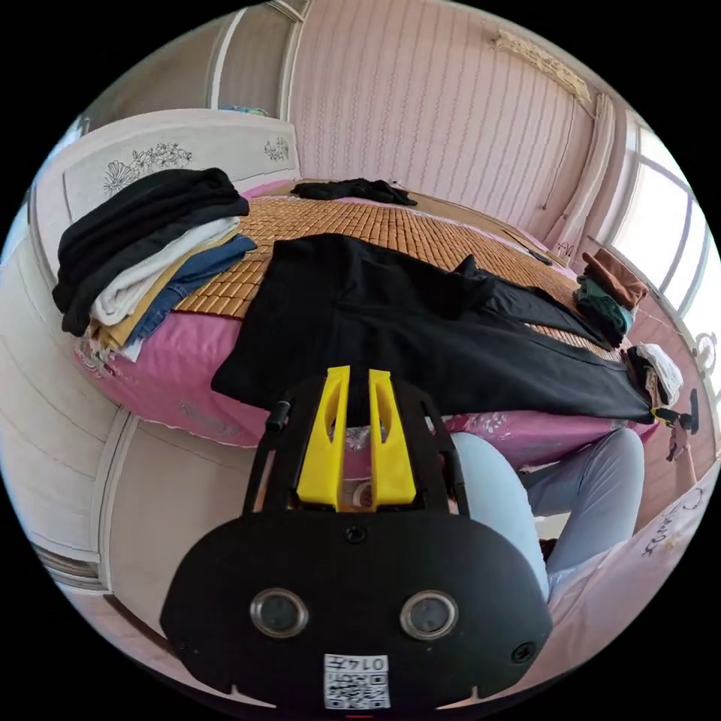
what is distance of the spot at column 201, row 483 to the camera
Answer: ~27.0 inches
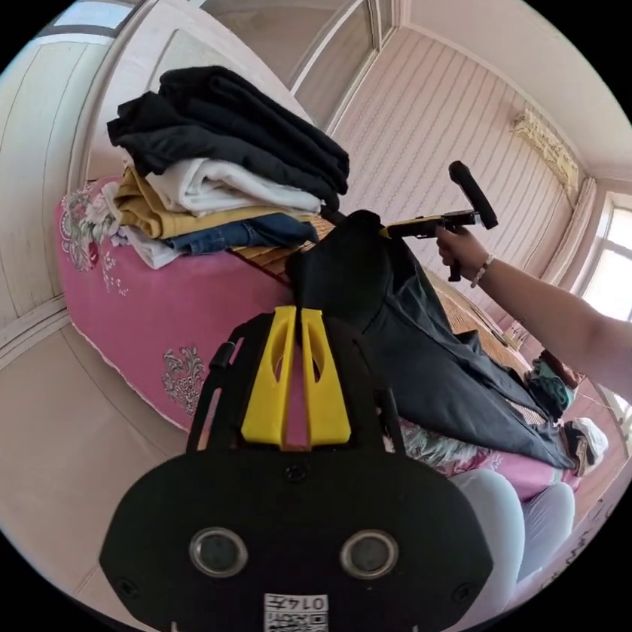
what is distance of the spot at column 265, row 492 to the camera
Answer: ~1.7 inches
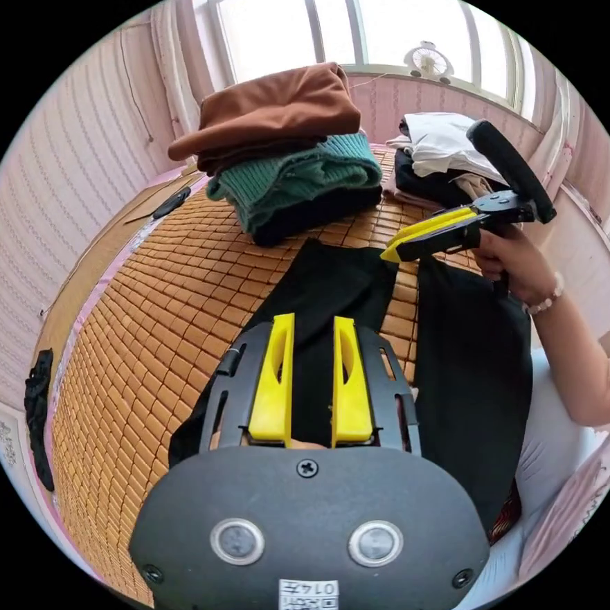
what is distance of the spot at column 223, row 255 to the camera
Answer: ~16.8 inches
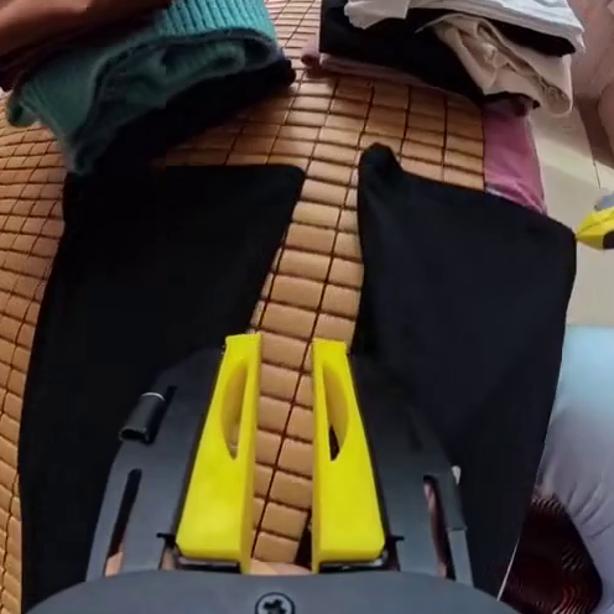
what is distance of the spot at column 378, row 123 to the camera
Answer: ~16.4 inches
